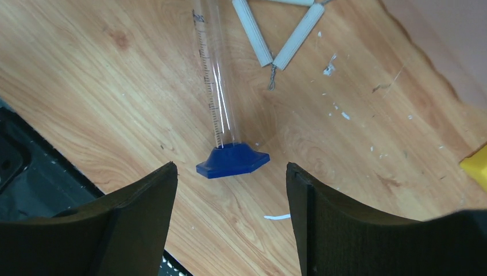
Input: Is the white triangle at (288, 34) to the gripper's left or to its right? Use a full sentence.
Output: For alignment with the white triangle at (288, 34), the direction of travel is right.
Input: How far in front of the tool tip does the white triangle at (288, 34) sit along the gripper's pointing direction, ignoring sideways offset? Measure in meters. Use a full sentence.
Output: In the pointing direction, the distance still to close between the jaws and the white triangle at (288, 34) is 0.108 meters.
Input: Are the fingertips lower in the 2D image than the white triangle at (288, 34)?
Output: Yes.
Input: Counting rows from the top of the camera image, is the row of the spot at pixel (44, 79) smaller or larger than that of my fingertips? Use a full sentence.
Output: The row number is smaller for the spot at pixel (44, 79).
